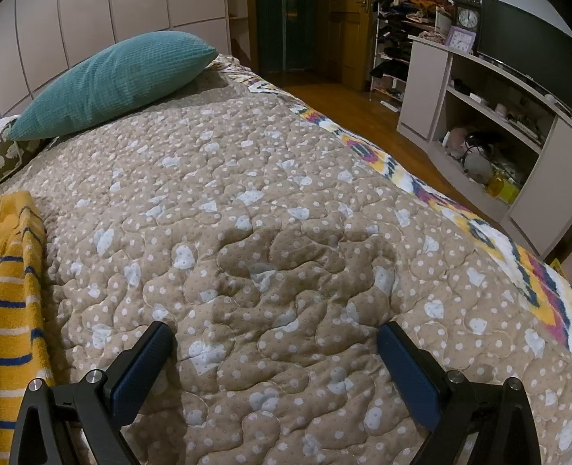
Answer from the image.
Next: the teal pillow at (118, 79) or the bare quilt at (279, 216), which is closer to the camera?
bare quilt

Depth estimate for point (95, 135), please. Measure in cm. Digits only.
26.1

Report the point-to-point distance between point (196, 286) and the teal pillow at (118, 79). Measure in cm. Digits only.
37.0

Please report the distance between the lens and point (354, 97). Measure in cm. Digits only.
193.7

